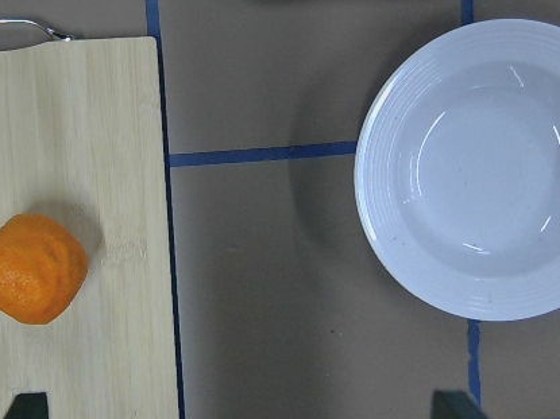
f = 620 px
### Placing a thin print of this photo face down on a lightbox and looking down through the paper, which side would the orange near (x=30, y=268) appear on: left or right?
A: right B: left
A

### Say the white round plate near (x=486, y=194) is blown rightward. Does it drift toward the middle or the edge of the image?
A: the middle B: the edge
B

